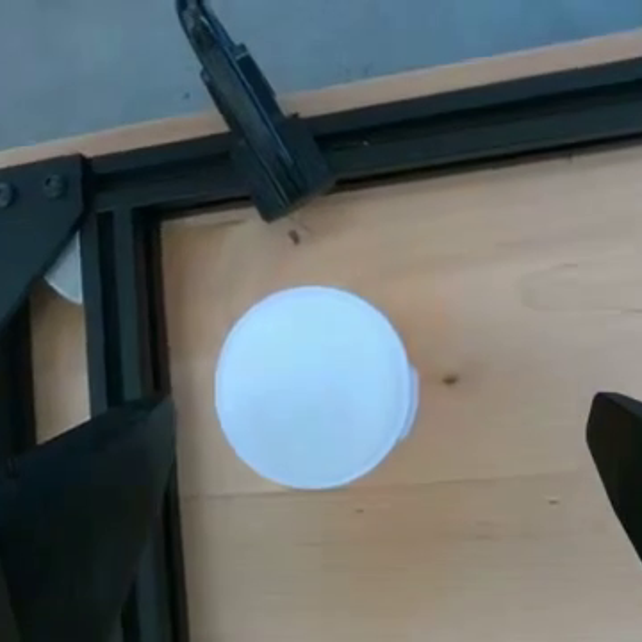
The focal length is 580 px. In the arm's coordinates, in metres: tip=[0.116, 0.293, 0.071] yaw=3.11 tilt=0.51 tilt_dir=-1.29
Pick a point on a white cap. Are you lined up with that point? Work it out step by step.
White cap: at (312, 387)
Going straight down, the gripper lands at: (385, 424)
Error right in the picture ≈ -0.016 m
Error up in the picture ≈ 0.008 m
Picture right, in the arm's axes = (cos(yaw), sin(yaw)) = (cos(3.11), sin(3.11)) = (-1.000, 0.032)
Picture up, in the arm's axes = (-sin(yaw), cos(yaw)) = (-0.032, -1.000)
Move = error right * picture right + error up * picture up = -0.016 * (-1.000, 0.032) + 0.008 * (-0.032, -1.000) = (0.016, -0.009) m
Target = tip + move = (0.116, 0.293) + (0.016, -0.009) = (0.132, 0.284) m
Distance to move = sqrt(0.016^2 + (-0.009)^2) = 0.018 m
Lined up (within 0.02 m)? 0.018 < 0.02, so yes
